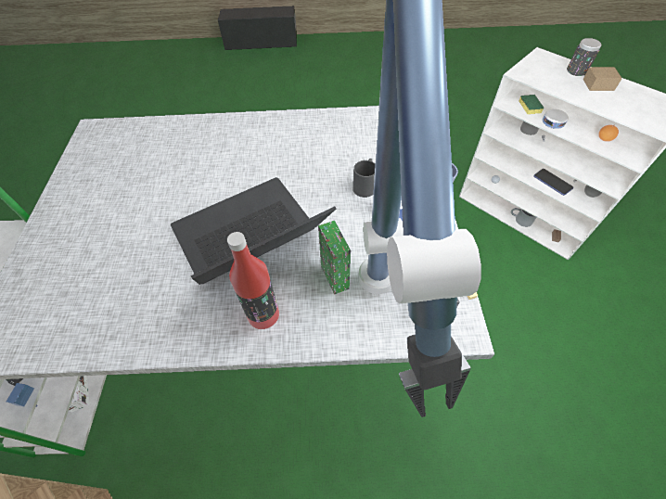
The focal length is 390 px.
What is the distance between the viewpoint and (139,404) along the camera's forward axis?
1.469 metres

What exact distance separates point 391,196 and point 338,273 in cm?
24.2

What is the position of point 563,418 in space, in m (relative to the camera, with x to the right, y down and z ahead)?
(0.838, 0.615, 1.427)

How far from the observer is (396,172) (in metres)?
0.676

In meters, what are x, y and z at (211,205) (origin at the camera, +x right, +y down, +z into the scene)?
(-0.347, -0.127, 1.110)

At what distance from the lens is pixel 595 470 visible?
1332 millimetres

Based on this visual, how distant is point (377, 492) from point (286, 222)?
0.957 m

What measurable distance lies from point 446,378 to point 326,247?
1.420 ft

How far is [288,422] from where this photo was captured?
56.22 inches

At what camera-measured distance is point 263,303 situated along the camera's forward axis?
2.662ft

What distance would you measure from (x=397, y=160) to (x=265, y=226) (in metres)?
0.505

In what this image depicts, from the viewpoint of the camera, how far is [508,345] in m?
1.589

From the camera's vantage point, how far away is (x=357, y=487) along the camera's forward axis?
1308mm

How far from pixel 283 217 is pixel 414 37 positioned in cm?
71.4

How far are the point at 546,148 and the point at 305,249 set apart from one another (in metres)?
1.235

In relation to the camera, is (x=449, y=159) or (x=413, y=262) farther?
(x=449, y=159)

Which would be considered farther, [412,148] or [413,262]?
[412,148]

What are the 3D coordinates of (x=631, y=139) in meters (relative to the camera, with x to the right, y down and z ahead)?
(1.117, -0.412, 1.483)

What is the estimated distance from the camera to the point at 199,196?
114.8 cm

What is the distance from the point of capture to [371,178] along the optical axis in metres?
1.077
